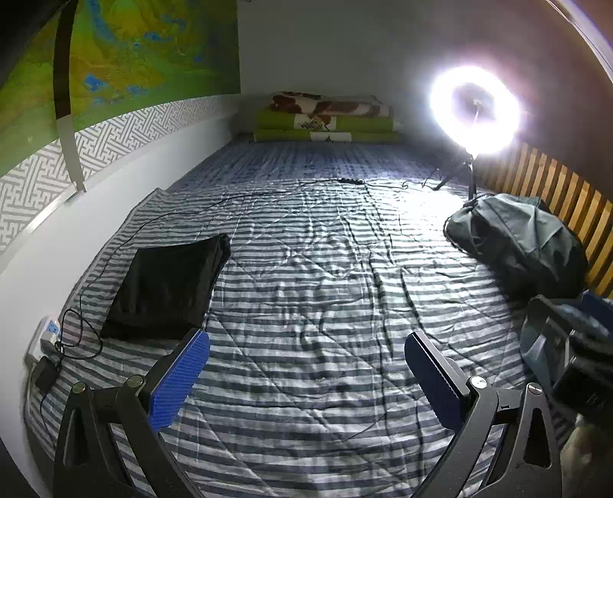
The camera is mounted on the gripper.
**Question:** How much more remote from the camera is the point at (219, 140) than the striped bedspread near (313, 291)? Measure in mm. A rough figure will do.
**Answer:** That's about 895 millimeters.

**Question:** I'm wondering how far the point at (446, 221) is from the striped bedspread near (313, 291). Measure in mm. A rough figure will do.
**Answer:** Best guess: 445 millimeters.

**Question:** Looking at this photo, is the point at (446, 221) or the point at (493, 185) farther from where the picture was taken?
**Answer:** The point at (493, 185) lies farther out.

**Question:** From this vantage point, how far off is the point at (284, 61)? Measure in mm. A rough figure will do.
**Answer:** About 1290 millimeters.

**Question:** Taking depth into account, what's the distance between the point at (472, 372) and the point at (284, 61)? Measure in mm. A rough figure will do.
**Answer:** Somewhere around 1985 millimeters.

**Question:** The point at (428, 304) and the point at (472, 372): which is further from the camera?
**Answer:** That would be the point at (428, 304).

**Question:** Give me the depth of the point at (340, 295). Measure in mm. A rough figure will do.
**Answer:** The camera is 400 millimeters from the point at (340, 295).

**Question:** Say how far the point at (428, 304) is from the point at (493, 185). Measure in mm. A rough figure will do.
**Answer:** They're about 926 millimeters apart.

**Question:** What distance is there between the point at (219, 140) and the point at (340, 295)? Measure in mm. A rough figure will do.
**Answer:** The distance is about 1374 millimeters.

